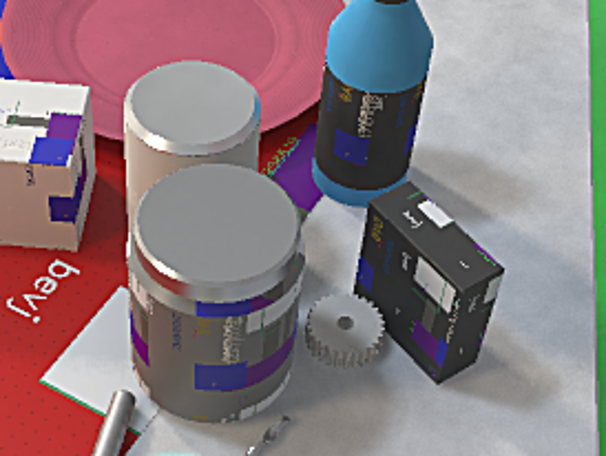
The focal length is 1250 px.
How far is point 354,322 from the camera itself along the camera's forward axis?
700 mm

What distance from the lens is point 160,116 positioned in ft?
2.161

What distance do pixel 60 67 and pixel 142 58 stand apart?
5.7 cm

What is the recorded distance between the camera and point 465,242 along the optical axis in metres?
0.654

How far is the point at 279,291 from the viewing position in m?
0.600

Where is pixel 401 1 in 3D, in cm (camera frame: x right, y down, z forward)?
(5.2, -12.1, 68.1)

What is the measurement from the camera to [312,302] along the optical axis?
28.54 inches

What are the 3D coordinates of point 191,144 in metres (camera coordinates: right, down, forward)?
(-0.058, -0.043, 0.646)

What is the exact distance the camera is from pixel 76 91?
2.369ft

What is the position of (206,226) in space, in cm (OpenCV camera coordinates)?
(-4.6, -0.1, 60.0)

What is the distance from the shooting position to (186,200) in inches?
24.06

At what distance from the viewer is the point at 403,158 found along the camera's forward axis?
0.760 m

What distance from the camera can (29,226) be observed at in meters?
0.721
